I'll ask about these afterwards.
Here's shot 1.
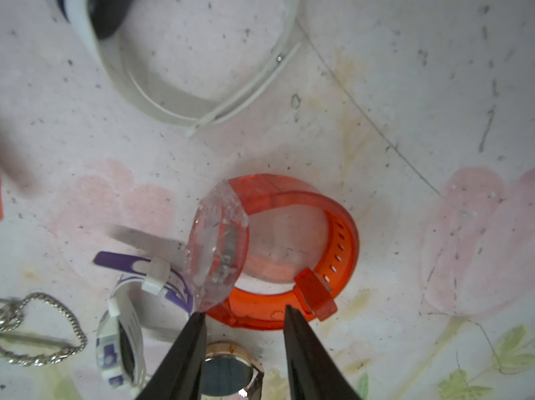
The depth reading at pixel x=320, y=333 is 149 millimetres.
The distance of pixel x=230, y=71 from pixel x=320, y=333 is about 148 millimetres.
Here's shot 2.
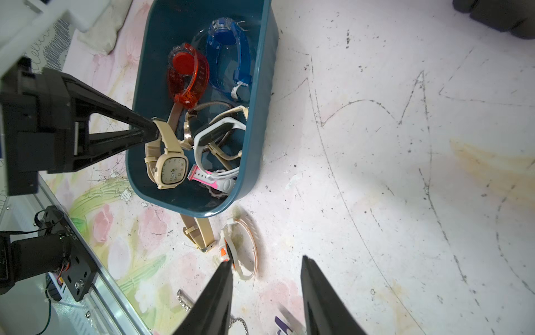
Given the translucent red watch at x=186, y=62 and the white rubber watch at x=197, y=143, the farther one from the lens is the translucent red watch.
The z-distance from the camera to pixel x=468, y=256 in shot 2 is 155 millimetres.
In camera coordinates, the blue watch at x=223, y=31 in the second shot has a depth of 224 millimetres.
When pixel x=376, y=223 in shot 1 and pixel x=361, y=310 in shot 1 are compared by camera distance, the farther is pixel x=361, y=310 in shot 1.
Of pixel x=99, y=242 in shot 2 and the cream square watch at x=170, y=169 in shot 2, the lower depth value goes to the cream square watch at x=170, y=169 in shot 2.
